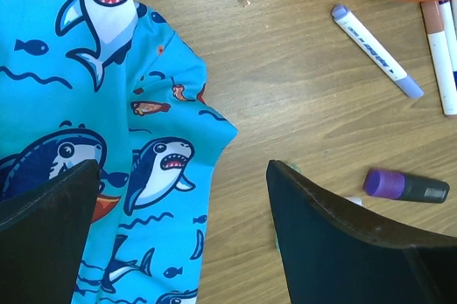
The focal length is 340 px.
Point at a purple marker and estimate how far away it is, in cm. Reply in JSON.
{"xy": [383, 183], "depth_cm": 31.4}
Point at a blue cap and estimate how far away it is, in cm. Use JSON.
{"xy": [407, 85], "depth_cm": 30.3}
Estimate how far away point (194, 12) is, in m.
0.24
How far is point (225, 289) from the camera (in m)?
0.30
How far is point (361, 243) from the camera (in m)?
0.07
